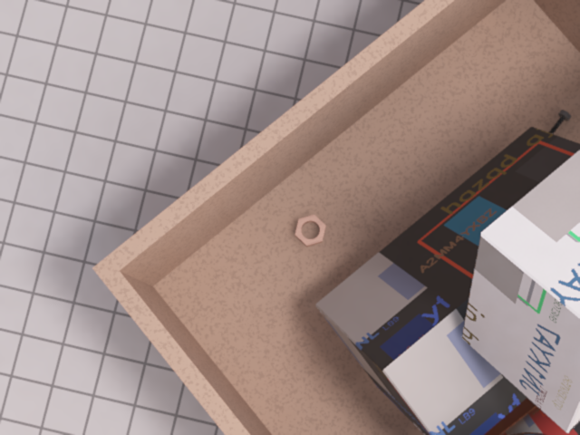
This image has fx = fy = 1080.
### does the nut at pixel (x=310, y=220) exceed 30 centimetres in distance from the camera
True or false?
True

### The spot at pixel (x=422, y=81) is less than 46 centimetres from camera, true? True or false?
False

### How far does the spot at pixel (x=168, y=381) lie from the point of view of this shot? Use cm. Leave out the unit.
62.3

